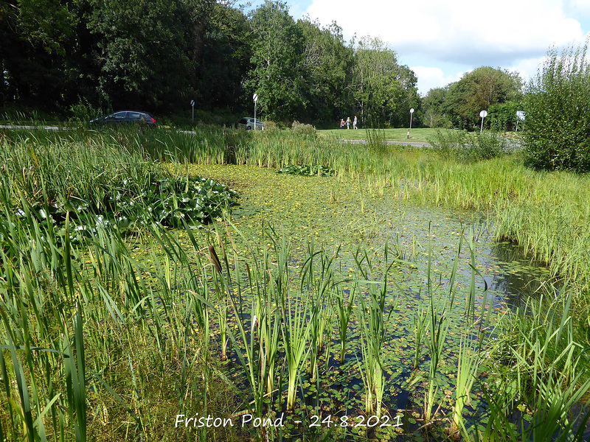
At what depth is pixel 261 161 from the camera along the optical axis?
8.52 m

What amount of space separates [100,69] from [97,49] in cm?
113

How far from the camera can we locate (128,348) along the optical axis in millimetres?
1489

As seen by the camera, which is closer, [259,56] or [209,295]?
[209,295]

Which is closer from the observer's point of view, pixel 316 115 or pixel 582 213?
pixel 582 213

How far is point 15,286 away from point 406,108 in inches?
1619

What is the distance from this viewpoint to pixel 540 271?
11.3ft

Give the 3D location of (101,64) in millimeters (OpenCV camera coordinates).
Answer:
(-9662, -7822, 18828)

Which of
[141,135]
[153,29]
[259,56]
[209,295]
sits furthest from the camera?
[259,56]

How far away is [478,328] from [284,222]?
2328 mm

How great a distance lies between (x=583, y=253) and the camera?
280 centimetres

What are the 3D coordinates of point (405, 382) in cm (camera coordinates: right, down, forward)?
(56, 82, 191)

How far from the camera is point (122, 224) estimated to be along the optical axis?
3.59 metres

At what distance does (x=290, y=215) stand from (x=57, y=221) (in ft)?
8.00

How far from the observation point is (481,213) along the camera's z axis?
538 cm

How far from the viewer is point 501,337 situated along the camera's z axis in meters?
2.14

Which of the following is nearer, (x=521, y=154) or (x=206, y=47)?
(x=521, y=154)

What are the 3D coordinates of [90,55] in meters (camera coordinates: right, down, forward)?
(-9.97, -8.06, 18.38)

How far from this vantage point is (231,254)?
3096 mm

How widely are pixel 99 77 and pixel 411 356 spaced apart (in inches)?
804

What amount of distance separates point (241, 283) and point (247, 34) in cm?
2957

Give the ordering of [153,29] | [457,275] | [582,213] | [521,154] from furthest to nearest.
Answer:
[153,29], [521,154], [582,213], [457,275]

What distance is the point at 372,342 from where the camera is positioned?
5.16ft
